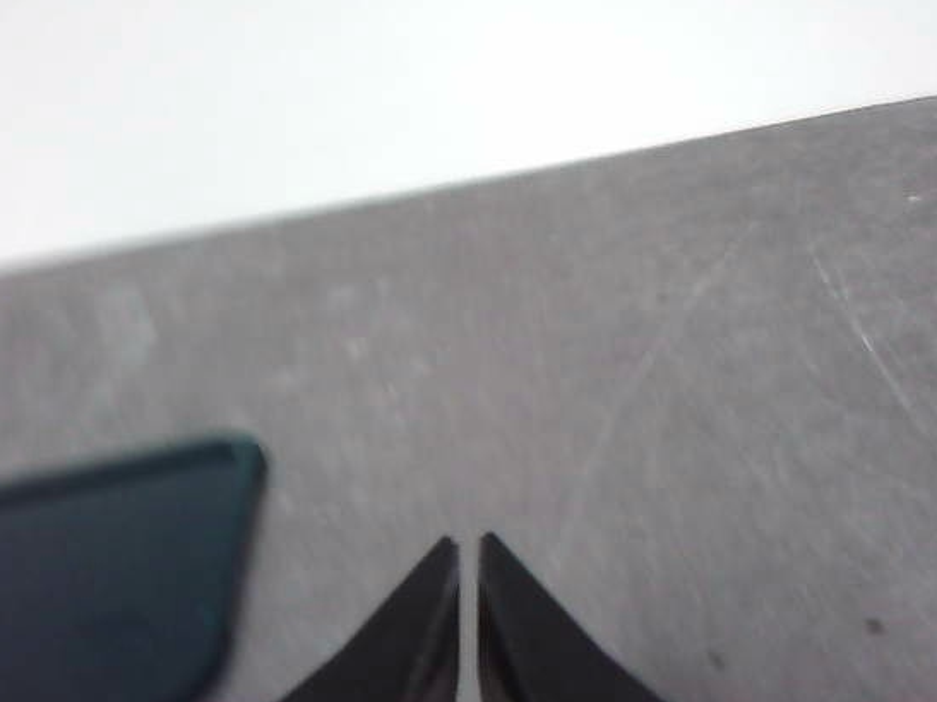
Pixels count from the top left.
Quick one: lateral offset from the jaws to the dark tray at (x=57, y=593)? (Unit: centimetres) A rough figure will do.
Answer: 17 to the left
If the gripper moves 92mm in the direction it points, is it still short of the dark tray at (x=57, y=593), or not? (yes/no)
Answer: Yes.
